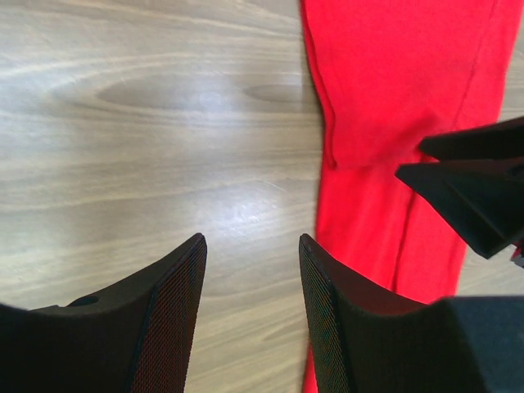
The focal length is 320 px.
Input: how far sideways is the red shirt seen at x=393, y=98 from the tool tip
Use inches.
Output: Maybe 4.9 in right.
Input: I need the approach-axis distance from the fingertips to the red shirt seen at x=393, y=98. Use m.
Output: About 0.174 m, forward only.
